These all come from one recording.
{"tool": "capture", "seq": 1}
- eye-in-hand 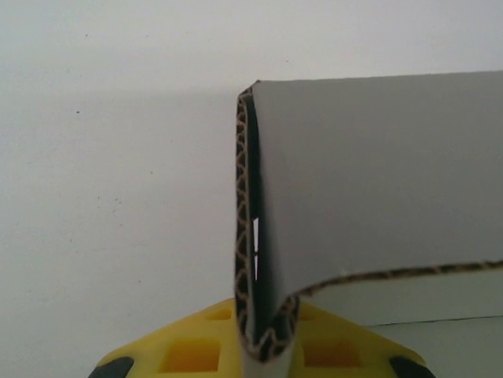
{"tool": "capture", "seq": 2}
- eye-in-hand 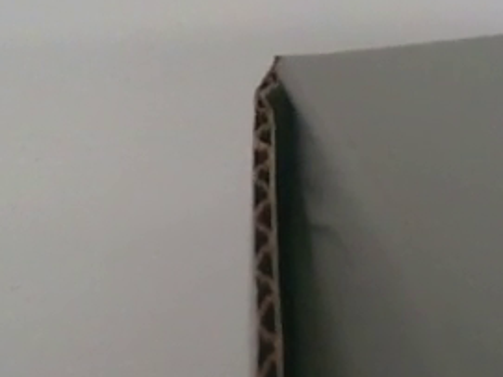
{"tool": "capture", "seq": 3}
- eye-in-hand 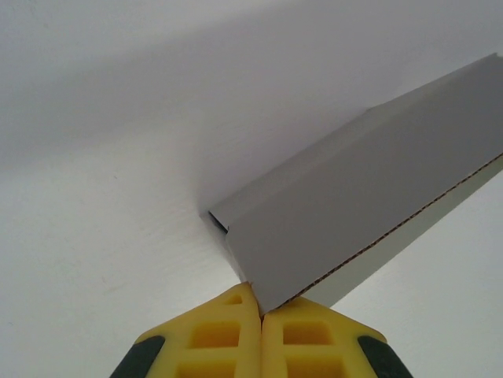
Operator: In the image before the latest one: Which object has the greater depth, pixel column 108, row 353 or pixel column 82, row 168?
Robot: Pixel column 82, row 168.
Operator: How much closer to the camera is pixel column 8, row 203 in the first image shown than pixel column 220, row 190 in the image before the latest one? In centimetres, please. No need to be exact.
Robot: 4 centimetres.
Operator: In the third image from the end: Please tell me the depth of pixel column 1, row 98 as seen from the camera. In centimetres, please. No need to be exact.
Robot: 23 centimetres.
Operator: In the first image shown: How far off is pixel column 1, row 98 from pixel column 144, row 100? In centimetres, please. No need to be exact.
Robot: 9 centimetres.
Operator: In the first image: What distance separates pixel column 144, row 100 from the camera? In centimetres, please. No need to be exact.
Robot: 26 centimetres.
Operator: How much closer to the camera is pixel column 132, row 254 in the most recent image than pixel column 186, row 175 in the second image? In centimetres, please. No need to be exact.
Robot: 5 centimetres.
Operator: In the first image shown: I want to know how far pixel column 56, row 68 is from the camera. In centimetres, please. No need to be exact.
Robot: 25 centimetres.
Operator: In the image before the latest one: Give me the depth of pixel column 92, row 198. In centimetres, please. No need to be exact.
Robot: 24 centimetres.
